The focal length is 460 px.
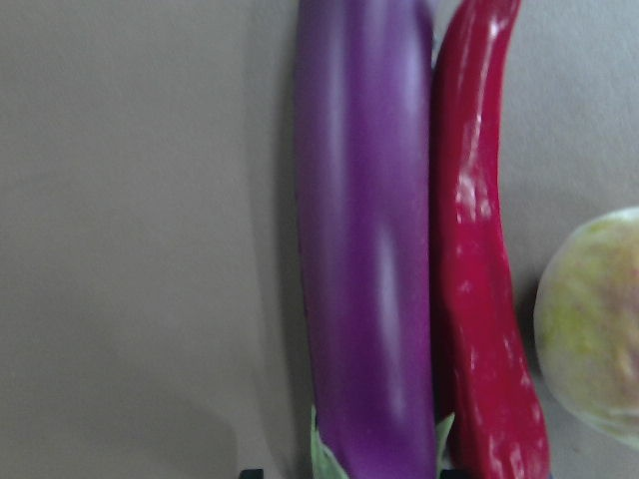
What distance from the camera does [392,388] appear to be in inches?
5.25

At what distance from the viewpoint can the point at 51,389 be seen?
15.0 centimetres

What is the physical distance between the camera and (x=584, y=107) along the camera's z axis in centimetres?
18.5

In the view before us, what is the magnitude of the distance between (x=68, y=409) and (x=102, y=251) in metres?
0.053

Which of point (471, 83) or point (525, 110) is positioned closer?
point (471, 83)

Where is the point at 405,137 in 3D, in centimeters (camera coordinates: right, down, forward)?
(2.5, -3.0, 13.5)

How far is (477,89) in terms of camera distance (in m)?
0.143

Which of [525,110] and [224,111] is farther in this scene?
[525,110]

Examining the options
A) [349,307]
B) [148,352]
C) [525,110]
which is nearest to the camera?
[349,307]

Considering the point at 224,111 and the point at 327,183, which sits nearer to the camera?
the point at 327,183

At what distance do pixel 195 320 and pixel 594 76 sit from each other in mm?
181

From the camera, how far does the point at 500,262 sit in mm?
152

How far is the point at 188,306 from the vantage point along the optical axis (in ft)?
0.517

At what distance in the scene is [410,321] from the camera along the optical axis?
13.6cm

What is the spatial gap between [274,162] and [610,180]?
0.136 metres

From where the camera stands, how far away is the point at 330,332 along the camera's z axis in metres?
0.137

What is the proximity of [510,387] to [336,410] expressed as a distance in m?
0.055

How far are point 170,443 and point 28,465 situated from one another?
0.146 feet

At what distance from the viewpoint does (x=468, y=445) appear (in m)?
0.143

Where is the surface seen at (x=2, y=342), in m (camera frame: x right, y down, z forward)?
(-0.101, 0.032, 0.147)

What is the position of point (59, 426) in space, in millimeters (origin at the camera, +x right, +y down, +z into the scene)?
(-85, 60, 150)

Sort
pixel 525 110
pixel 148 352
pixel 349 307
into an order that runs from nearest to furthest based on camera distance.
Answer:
pixel 349 307, pixel 148 352, pixel 525 110

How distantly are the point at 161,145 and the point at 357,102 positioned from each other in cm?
6.8
